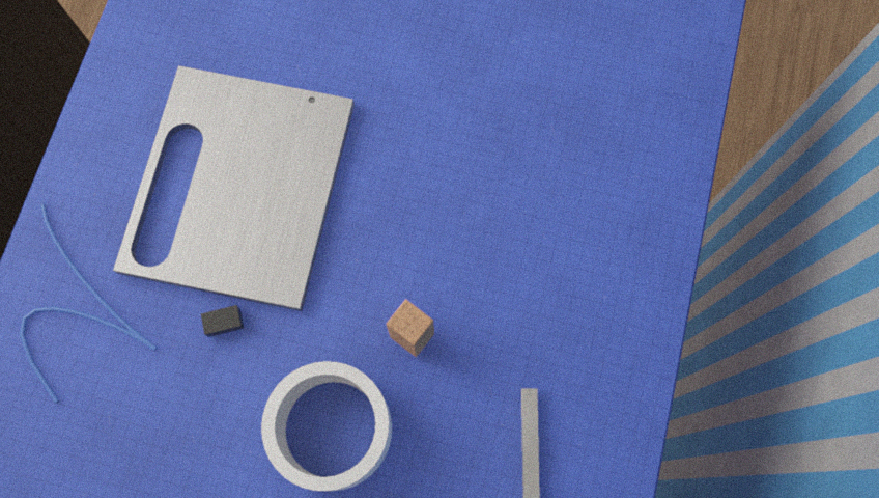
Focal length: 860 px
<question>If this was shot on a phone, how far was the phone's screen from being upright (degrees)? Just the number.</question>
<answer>74</answer>
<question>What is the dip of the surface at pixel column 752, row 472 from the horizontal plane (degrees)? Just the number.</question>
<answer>90</answer>
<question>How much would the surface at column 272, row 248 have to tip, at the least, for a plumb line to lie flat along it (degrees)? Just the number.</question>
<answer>90</answer>
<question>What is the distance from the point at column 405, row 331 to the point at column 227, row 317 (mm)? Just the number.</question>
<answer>157</answer>
